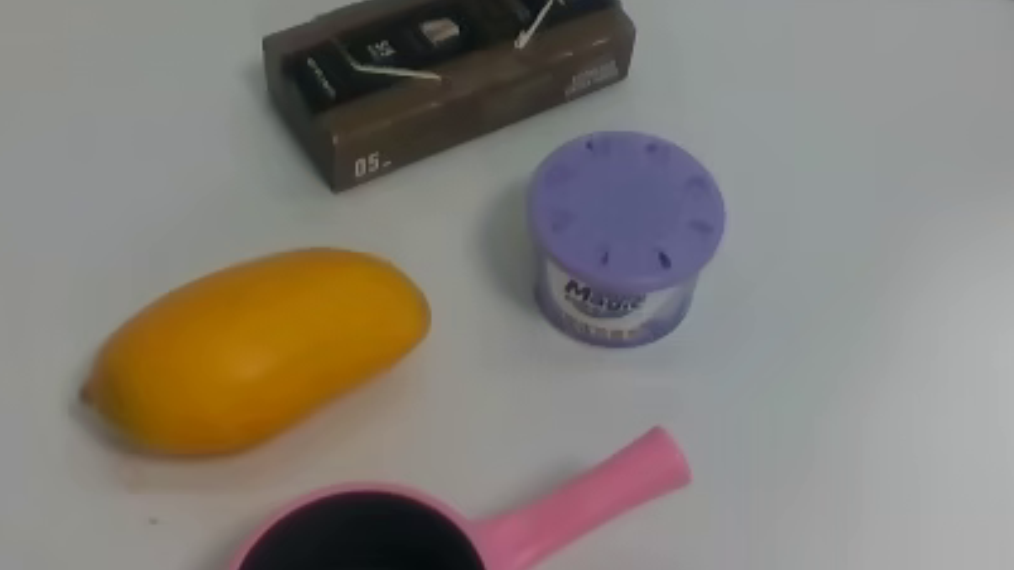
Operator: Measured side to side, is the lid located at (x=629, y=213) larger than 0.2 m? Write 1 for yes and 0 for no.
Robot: 0
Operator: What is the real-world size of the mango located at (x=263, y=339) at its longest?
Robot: 0.112 m
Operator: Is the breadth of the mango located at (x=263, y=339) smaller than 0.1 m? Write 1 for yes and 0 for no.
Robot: 1
